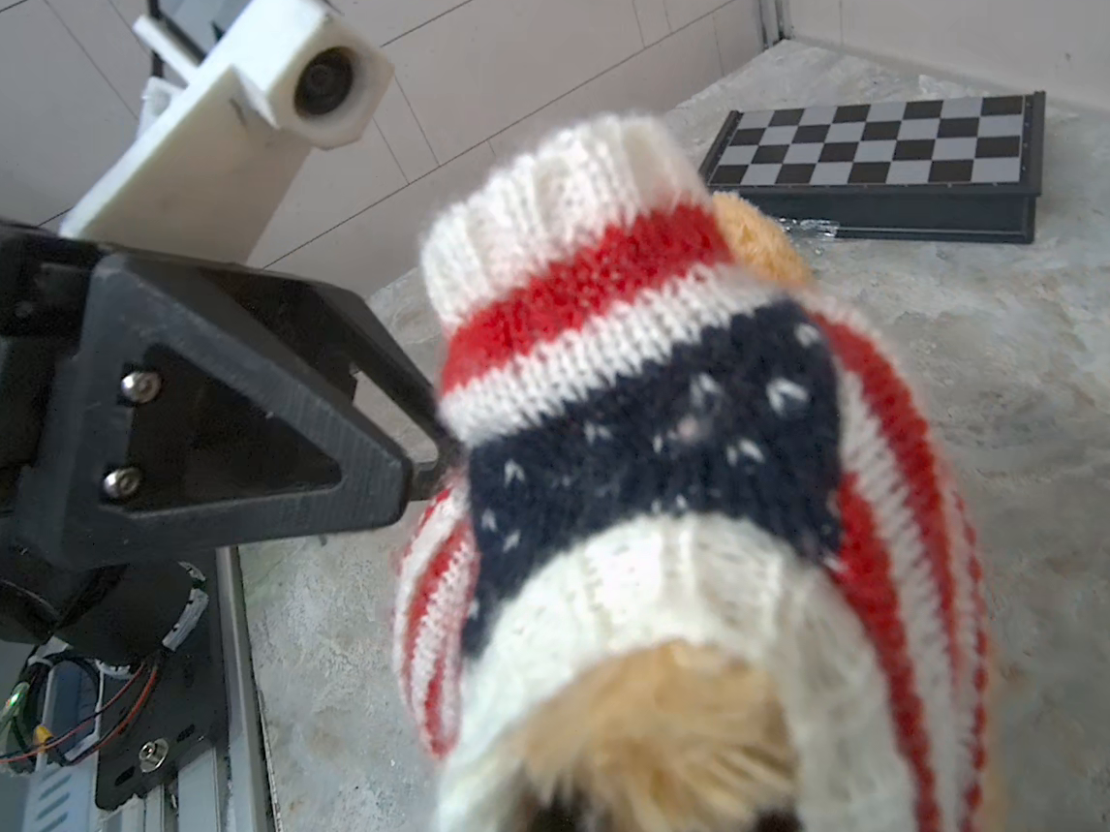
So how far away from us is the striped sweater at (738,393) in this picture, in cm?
7.1 centimetres
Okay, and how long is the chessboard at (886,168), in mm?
244 millimetres
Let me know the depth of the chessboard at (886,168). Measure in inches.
19.1 inches
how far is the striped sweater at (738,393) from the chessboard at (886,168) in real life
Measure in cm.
47.2 centimetres
